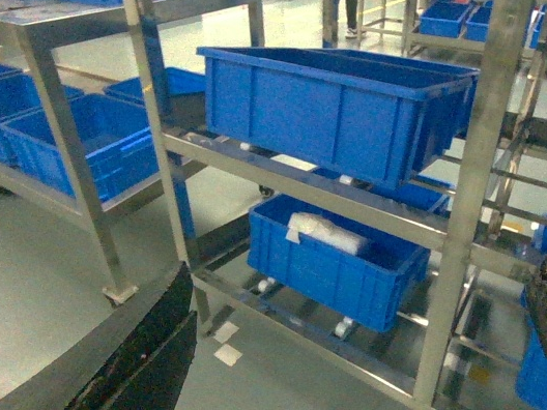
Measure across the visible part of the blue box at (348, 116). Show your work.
True size ≈ 54.1 cm
Edges: (206, 96), (456, 132)
Apparent size = √((456 − 206)² + (132 − 96)²) = 253 px
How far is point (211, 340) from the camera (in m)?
1.228
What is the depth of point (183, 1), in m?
1.143
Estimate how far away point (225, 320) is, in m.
1.285
